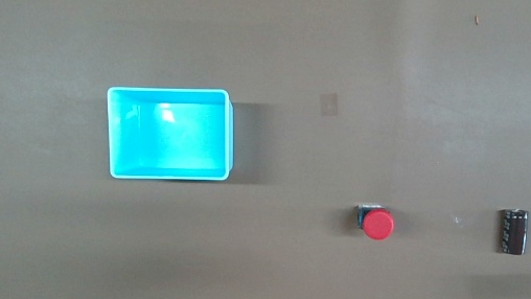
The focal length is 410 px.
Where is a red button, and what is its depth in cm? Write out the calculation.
Location: (378, 221)
Endpoints: (363, 224), (393, 224)
Span in the image = 393 − 363 = 30 px
Real span ≈ 3.7 cm
Depth = focal length × real span ÷ span in the image = 410 × 3.7 ÷ 30 = 50.6 cm
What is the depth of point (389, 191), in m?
0.57
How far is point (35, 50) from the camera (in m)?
0.54
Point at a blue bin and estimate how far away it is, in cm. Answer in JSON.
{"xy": [167, 133], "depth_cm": 55.6}
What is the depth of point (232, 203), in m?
0.57
